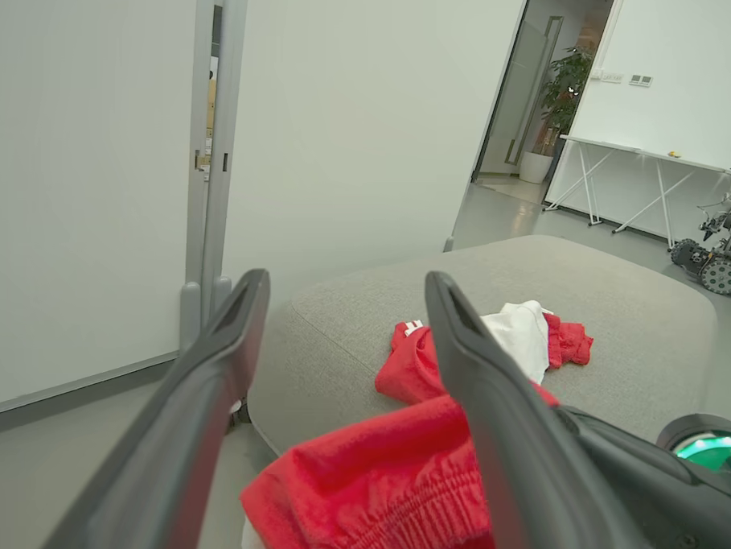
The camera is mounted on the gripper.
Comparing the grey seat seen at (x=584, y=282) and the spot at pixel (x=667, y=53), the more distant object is the spot at pixel (x=667, y=53).
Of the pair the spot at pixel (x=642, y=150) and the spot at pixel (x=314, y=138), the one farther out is the spot at pixel (x=642, y=150).
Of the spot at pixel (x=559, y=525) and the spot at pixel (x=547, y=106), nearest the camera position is the spot at pixel (x=559, y=525).
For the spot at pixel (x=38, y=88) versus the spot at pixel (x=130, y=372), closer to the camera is the spot at pixel (x=38, y=88).
